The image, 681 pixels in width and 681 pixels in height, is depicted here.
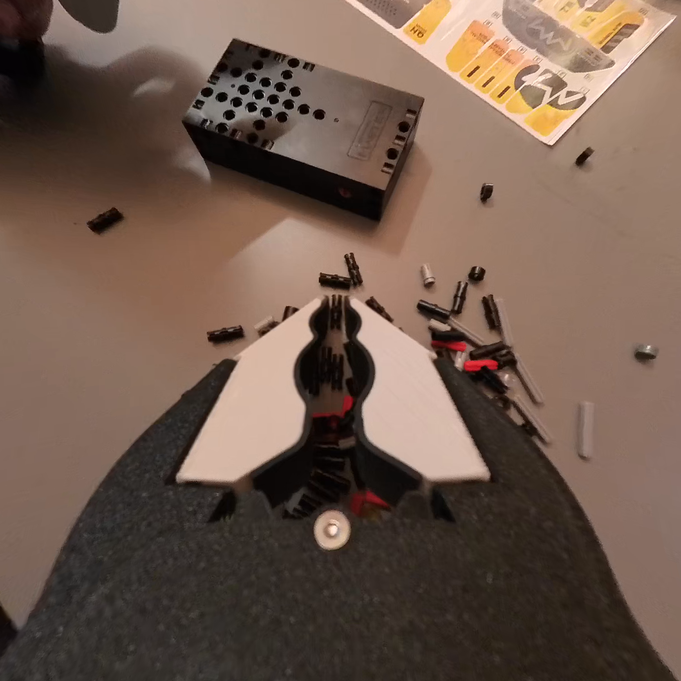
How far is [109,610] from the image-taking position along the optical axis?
0.045m

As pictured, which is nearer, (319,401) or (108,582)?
(108,582)

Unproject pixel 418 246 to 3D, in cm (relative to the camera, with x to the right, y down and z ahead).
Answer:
(4.0, -4.9, 16.2)

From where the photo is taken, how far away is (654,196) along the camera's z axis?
0.166 metres

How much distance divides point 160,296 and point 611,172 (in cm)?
24.8

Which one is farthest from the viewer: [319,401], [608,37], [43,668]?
[608,37]

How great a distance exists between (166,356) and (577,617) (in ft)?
0.528

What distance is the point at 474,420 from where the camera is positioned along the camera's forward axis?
3.04 inches

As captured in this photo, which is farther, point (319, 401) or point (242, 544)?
point (319, 401)

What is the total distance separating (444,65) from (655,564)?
272mm

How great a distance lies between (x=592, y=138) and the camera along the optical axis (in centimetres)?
17.3

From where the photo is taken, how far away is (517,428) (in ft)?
0.247

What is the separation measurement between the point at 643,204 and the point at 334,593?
0.229 m

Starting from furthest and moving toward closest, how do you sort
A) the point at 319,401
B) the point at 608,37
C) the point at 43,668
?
the point at 608,37
the point at 319,401
the point at 43,668

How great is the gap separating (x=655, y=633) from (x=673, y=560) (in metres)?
0.029

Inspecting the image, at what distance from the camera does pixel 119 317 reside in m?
0.155

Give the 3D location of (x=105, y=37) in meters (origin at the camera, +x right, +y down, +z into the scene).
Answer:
(-0.144, -0.186, 0.187)

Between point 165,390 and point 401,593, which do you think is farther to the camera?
point 165,390

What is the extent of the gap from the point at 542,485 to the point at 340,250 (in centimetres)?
13.1

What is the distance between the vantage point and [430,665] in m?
0.041

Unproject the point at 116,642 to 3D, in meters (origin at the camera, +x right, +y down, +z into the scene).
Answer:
(-0.029, 0.039, 0.042)

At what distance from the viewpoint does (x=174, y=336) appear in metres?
0.154

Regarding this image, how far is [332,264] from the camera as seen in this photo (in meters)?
0.160
